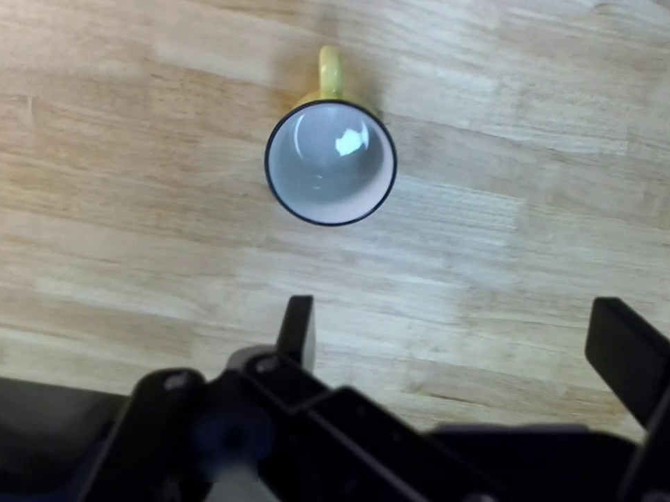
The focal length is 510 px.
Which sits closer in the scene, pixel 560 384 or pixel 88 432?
pixel 560 384

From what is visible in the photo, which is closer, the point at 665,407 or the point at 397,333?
the point at 665,407

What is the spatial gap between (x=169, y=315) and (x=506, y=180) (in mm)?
362

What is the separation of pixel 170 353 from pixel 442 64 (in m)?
0.40

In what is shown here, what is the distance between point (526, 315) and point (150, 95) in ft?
1.37

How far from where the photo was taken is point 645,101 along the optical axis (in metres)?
0.43

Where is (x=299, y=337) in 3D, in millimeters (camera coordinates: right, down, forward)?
(-9, 22, 129)

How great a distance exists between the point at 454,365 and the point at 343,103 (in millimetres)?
338

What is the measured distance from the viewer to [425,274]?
1.673 ft

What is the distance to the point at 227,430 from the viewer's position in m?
0.11

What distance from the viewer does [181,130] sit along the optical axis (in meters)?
0.45

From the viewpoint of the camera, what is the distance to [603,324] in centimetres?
14.7

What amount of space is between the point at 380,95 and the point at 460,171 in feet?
0.33

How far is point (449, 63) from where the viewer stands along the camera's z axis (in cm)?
41.9

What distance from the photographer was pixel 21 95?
1.446 ft

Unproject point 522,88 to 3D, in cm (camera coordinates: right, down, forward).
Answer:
(15.8, -13.8, 42.6)

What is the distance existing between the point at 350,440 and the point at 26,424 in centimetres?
174.0

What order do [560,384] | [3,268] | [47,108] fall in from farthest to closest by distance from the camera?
[560,384] → [3,268] → [47,108]

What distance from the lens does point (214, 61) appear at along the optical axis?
424 mm

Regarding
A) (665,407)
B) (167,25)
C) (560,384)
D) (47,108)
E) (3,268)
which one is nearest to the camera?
(665,407)

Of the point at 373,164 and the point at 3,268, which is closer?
the point at 373,164

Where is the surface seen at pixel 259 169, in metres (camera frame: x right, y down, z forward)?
(-0.067, -0.073, 0.465)

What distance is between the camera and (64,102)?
442mm
